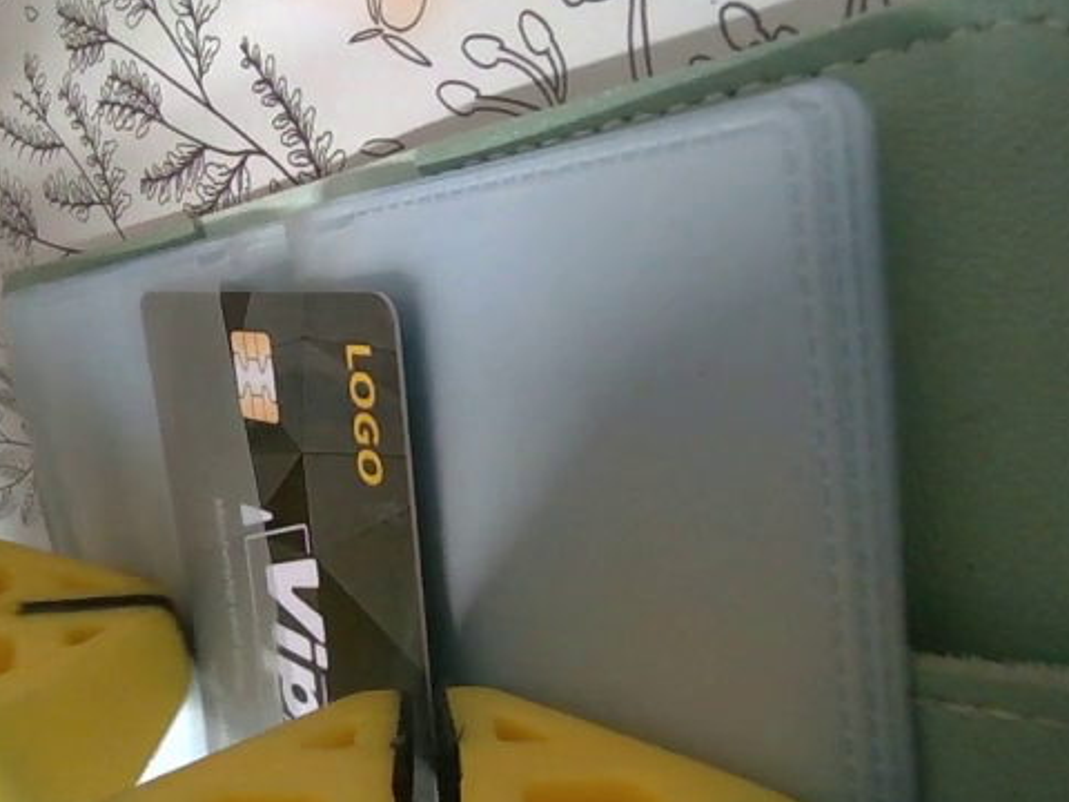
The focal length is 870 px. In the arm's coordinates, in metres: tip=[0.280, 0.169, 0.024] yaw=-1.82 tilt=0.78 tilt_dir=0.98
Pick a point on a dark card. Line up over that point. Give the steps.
Dark card: at (286, 511)
Going straight down, the gripper lands at: (440, 719)
Gap right in the image ~ -0.022 m
Gap up in the image ~ 0.019 m
Image right, in the arm's axes = (cos(yaw), sin(yaw)) = (cos(-1.82), sin(-1.82)) = (-0.247, -0.969)
Image up, in the arm's axes = (-sin(yaw), cos(yaw)) = (0.969, -0.247)
Move = gap right * image right + gap up * image up = -0.022 * (-0.247, -0.969) + 0.019 * (0.969, -0.247) = (0.024, 0.017) m
New position = tip + move = (0.280, 0.169) + (0.024, 0.017) = (0.304, 0.186) m
Length of the move = sqrt(0.024**2 + 0.017**2) = 0.029 m
Lined up before moving (within 0.02 m)? 0.029 >= 0.02, so no
